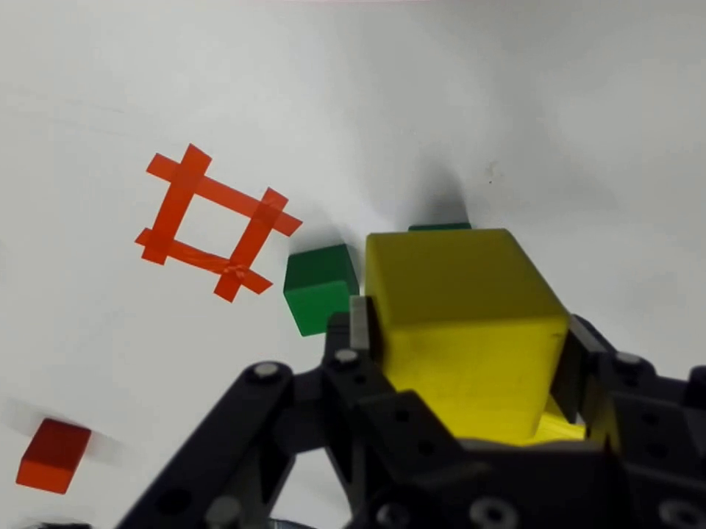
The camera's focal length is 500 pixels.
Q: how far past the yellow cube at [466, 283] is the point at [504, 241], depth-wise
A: 2.4 cm
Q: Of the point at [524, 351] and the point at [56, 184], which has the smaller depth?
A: The point at [524, 351]
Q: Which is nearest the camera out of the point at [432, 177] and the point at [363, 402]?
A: The point at [363, 402]
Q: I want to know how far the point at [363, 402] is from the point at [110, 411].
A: 51.5 cm
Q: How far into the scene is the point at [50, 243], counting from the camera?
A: 40.6 cm
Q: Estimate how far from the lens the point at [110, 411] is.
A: 52.8 cm
